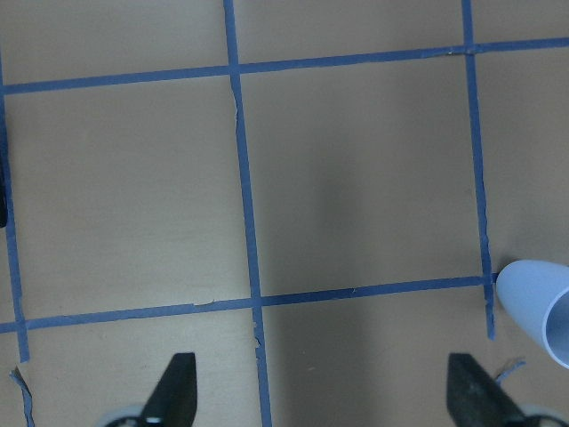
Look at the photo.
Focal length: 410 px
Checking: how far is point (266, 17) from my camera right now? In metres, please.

0.42 m

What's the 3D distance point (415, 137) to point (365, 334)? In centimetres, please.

21 cm

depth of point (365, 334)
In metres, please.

0.43 m

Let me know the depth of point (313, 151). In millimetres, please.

423 mm

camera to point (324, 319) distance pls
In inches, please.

17 in

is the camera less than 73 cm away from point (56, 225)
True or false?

true

